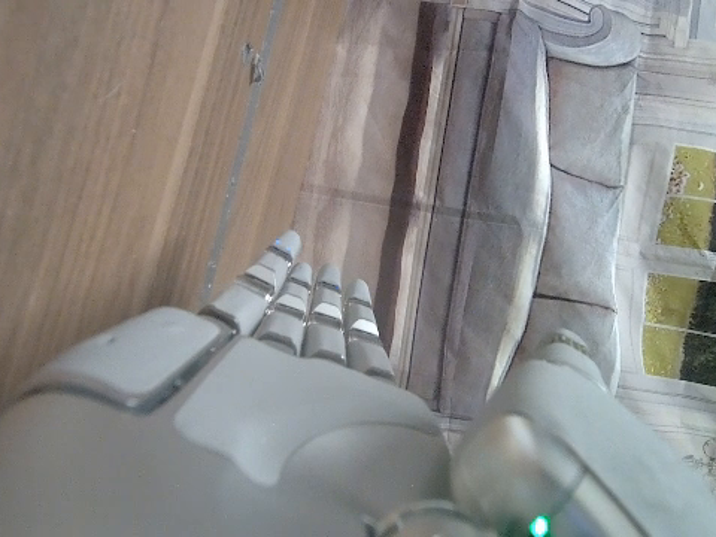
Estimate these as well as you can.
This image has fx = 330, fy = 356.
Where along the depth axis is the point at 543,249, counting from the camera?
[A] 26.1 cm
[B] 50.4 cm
[B]
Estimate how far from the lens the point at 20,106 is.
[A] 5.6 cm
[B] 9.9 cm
[B]
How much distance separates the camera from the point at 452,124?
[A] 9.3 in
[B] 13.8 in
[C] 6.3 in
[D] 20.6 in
[D]
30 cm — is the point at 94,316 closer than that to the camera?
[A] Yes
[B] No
[A]
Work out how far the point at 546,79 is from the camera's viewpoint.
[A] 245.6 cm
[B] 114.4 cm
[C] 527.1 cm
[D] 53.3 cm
[D]
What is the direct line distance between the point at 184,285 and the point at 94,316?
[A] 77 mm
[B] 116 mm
[A]
